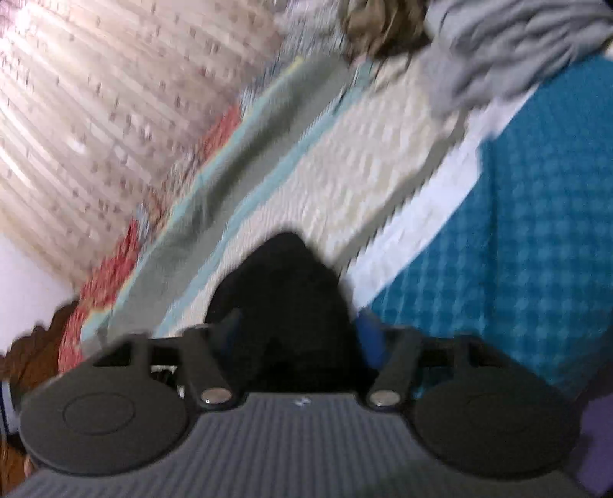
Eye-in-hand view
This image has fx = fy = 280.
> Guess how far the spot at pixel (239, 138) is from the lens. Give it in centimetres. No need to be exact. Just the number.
63
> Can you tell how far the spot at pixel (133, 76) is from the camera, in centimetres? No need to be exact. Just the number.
106
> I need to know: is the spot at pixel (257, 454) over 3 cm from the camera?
Yep
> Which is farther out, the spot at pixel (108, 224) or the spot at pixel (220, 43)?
spot at pixel (108, 224)
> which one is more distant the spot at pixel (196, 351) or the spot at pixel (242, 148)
spot at pixel (242, 148)
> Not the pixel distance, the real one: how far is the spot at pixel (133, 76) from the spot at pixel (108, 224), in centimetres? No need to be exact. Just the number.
81
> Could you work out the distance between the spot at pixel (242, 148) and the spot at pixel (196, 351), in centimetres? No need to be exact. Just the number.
62
